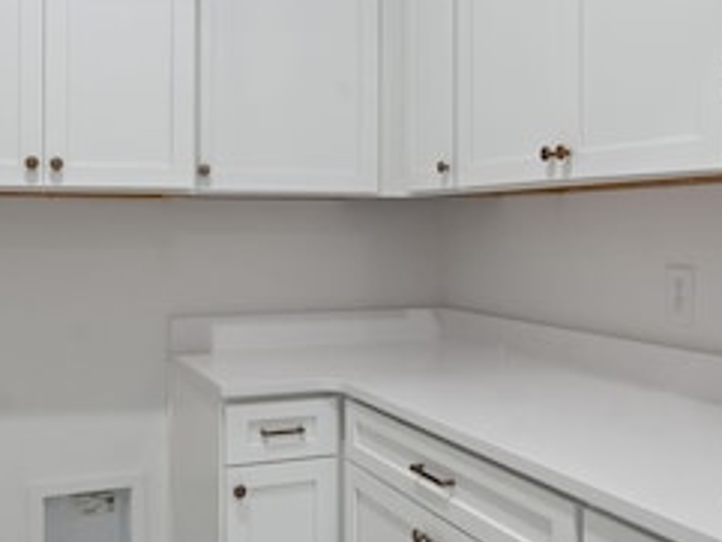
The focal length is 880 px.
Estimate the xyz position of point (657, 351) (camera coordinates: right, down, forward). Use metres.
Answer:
(0.66, 0.18, 1.99)

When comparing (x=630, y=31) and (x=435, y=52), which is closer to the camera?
(x=630, y=31)

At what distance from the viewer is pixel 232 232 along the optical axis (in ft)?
8.75

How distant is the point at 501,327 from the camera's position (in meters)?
2.58

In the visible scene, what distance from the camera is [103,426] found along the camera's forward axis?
2.55 m

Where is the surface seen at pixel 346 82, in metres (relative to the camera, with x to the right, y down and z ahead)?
(-0.04, -0.52, 2.43)

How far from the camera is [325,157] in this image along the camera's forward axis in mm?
2414

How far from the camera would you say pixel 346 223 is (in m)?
2.82

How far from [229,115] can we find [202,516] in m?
1.03

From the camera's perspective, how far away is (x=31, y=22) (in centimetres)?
205

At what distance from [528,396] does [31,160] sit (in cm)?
126

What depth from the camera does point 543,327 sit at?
7.83ft

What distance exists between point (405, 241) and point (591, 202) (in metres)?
0.78

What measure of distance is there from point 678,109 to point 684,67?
0.22 ft

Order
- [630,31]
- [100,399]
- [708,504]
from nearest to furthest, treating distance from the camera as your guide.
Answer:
[708,504] → [630,31] → [100,399]

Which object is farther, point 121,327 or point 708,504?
point 121,327

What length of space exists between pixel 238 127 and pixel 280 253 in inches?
20.8

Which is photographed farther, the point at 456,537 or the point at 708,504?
the point at 456,537

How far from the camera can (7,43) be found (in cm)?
204

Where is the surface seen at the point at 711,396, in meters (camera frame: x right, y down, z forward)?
(0.72, 0.26, 1.85)

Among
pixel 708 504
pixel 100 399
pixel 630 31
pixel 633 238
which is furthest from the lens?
pixel 100 399

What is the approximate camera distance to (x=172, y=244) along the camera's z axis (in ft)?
8.52

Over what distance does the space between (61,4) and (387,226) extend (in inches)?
48.5
